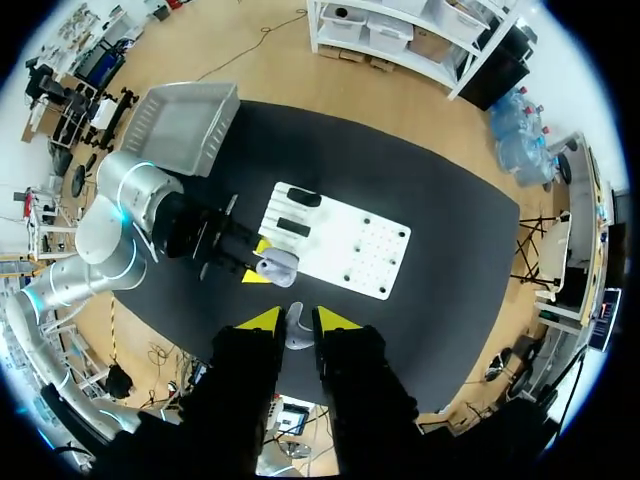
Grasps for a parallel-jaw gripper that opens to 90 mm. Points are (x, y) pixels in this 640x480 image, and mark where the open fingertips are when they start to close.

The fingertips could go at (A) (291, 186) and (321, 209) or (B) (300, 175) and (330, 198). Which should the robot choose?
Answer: A

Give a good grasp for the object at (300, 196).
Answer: [[301, 211], [308, 189]]

